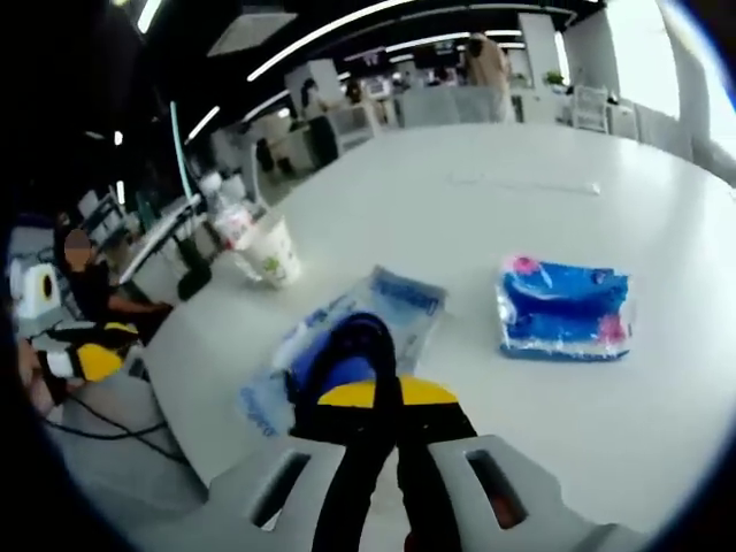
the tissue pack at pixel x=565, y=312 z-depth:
0.160 metres
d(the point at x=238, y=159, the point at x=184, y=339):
4.555 metres
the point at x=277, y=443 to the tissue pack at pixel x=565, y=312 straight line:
0.215 metres
